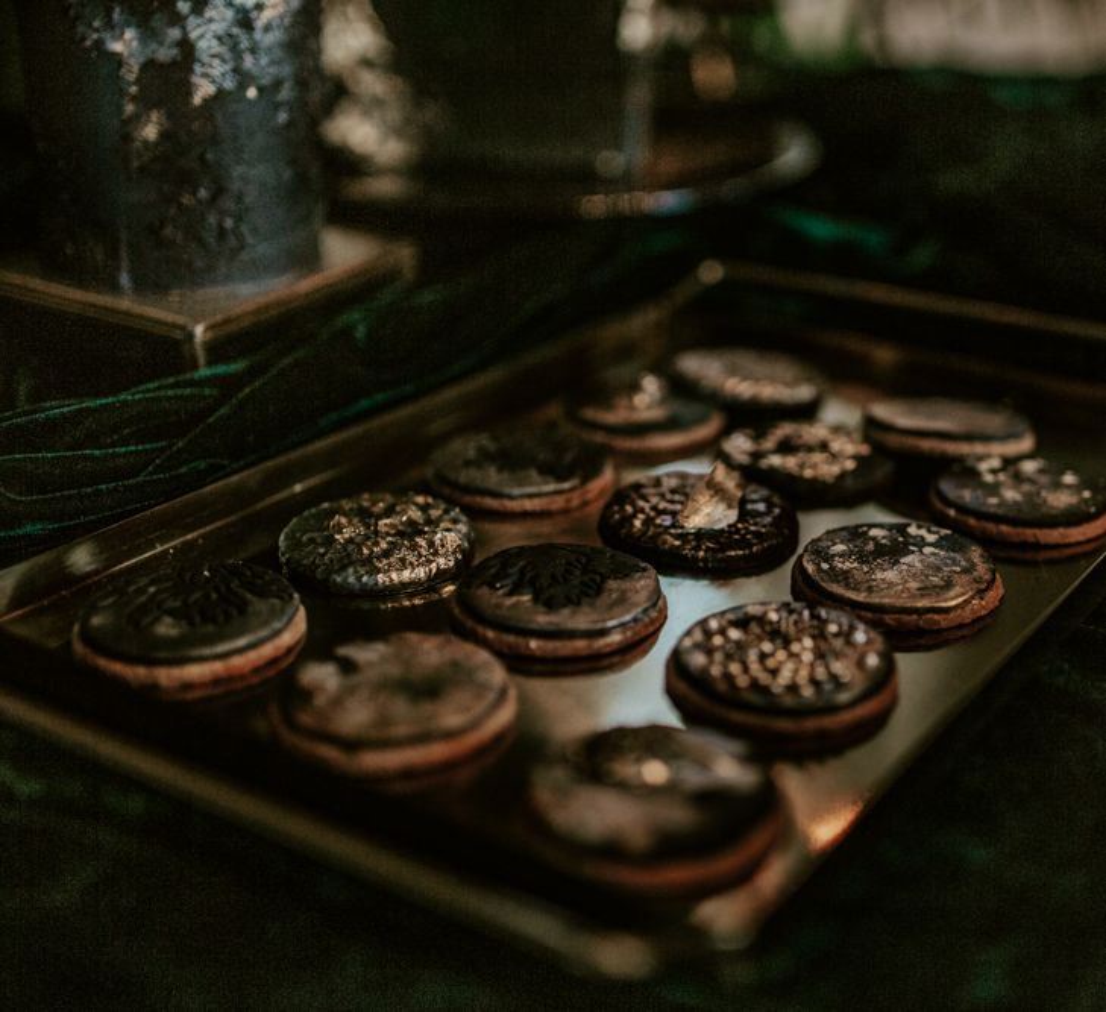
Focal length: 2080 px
Quick check: how far is the round cookie seen at 654,810 from the gold flecked icing seen at 785,657 in mm? Answer in JSON.
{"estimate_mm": 89}
length the round cookie seen at 654,810 please
Use mm. Answer in JSON.
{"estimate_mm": 63}
Need to know how long the gold flecked icing seen at 785,657 is before moving on. Use mm. Answer in JSON.
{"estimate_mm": 61}
